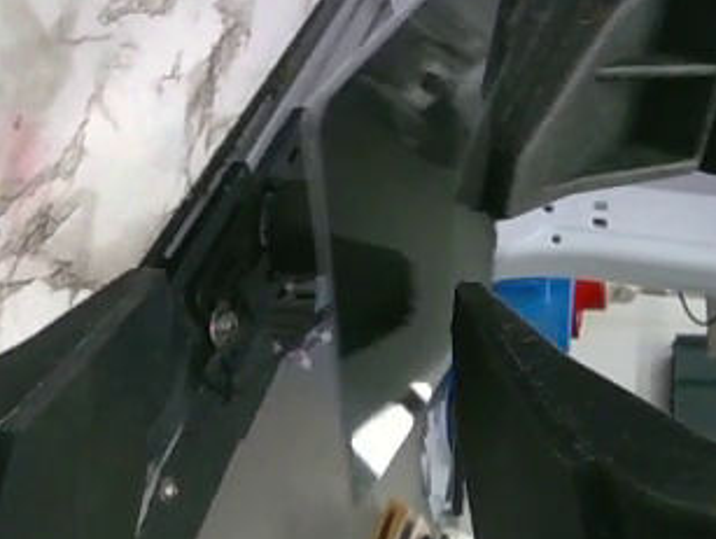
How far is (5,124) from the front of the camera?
0.38 meters

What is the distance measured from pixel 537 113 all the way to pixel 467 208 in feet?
0.07

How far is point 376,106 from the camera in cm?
11.5

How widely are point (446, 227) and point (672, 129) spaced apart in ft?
0.29

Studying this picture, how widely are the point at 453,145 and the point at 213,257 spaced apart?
0.40m

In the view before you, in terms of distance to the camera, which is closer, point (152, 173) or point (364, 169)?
point (364, 169)

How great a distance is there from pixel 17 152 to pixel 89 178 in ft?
0.16

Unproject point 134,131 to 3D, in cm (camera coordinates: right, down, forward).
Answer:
(-11.6, -7.2, 46.8)

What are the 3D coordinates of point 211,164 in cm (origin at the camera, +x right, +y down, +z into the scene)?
(-8.8, -6.3, 54.2)

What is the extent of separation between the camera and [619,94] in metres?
0.19

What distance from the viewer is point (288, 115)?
622 mm

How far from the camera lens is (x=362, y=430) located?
13.6 centimetres

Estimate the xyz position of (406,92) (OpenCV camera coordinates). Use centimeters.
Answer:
(0.7, -2.4, 12.3)

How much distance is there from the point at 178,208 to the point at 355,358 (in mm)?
399

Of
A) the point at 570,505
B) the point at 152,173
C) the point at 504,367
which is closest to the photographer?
the point at 570,505

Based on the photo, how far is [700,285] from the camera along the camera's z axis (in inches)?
20.33

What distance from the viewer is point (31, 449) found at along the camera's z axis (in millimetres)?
79

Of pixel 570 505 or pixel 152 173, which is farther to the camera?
pixel 152 173

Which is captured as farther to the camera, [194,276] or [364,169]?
[194,276]

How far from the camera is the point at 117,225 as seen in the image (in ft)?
1.50

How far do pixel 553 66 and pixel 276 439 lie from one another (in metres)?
0.49

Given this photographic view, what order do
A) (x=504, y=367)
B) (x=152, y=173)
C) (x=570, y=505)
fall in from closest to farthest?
(x=570, y=505) < (x=504, y=367) < (x=152, y=173)

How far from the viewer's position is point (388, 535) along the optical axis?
2.585 feet
